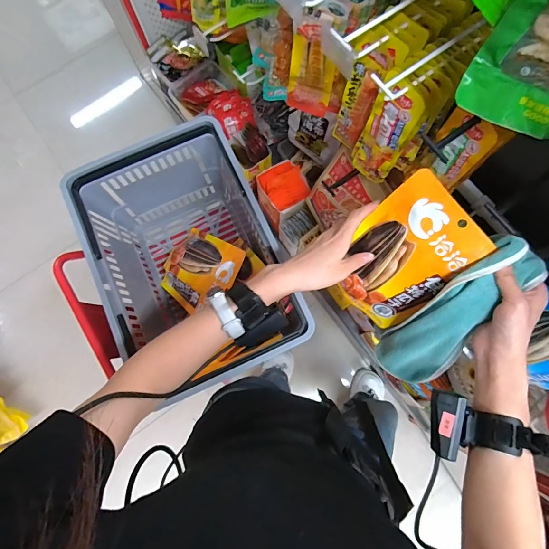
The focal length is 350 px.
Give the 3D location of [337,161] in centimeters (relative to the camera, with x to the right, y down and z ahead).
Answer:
(15.0, -26.8, 83.2)

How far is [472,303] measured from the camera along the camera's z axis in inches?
15.65

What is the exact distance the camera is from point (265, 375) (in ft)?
4.029

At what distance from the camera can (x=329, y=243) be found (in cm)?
42.4

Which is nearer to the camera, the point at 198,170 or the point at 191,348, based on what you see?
the point at 191,348

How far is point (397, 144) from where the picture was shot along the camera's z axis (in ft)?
1.761

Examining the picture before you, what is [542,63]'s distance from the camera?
0.322m

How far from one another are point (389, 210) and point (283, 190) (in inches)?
23.38

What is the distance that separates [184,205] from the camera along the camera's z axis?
2.587 feet

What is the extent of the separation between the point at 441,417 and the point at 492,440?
1.93 inches

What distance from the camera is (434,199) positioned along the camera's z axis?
0.402m

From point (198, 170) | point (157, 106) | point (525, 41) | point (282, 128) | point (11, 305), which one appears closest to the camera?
point (525, 41)

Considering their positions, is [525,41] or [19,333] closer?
[525,41]

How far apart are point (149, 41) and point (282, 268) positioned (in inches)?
49.75

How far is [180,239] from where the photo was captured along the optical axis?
2.581ft

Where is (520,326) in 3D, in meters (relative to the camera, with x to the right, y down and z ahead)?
(0.255, 0.053, 0.364)

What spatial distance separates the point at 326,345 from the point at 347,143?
923mm

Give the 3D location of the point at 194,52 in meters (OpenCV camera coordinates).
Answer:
(-0.298, -0.826, 1.309)

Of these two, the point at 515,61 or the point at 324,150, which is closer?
the point at 515,61

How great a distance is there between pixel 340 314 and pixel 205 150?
703mm

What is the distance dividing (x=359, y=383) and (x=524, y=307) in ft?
3.296

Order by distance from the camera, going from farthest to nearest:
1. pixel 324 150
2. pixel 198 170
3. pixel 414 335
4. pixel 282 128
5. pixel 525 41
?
pixel 282 128 > pixel 324 150 > pixel 198 170 > pixel 414 335 > pixel 525 41

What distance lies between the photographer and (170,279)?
0.733 meters
